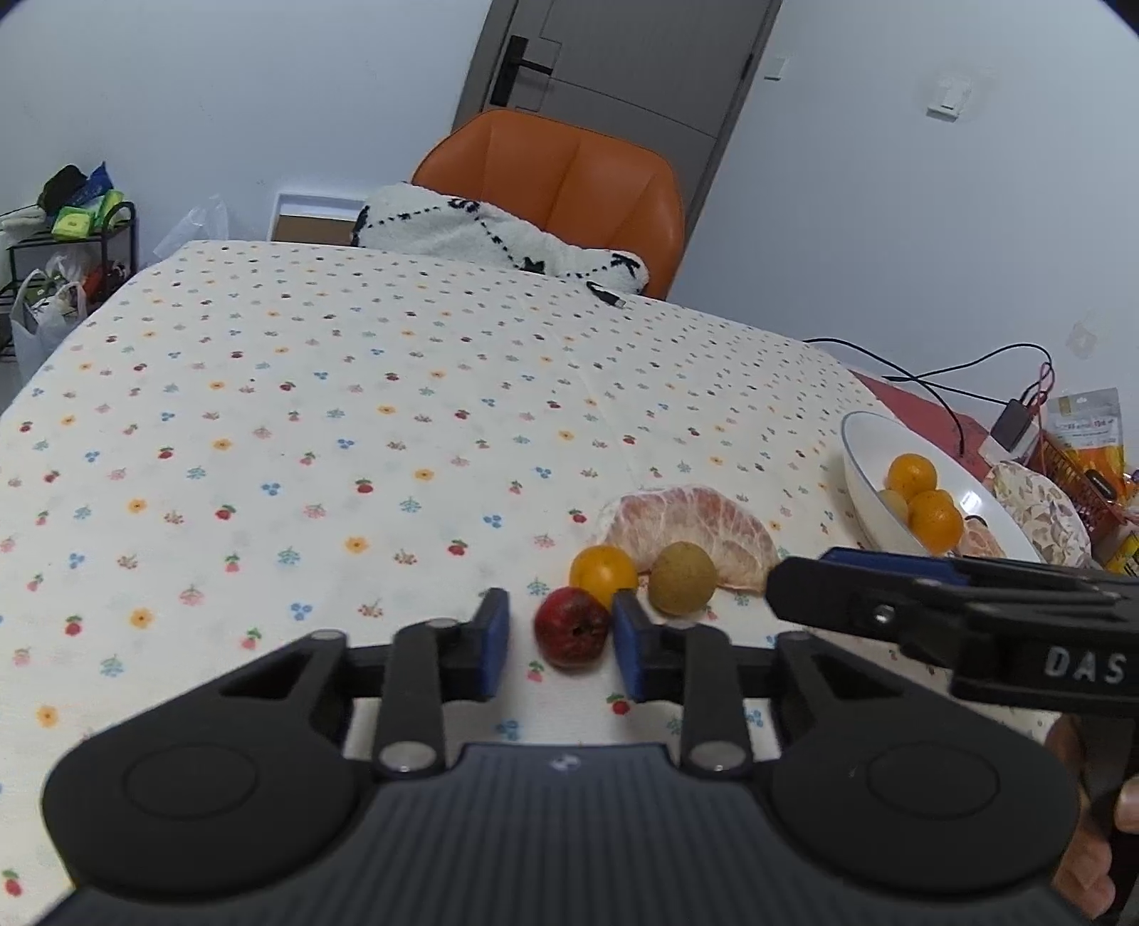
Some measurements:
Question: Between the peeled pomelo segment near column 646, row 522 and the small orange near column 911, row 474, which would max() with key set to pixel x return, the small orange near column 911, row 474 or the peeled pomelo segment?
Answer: the small orange

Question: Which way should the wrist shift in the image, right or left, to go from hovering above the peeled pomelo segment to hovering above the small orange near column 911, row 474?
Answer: right

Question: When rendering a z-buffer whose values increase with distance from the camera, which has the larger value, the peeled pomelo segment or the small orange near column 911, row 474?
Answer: the small orange

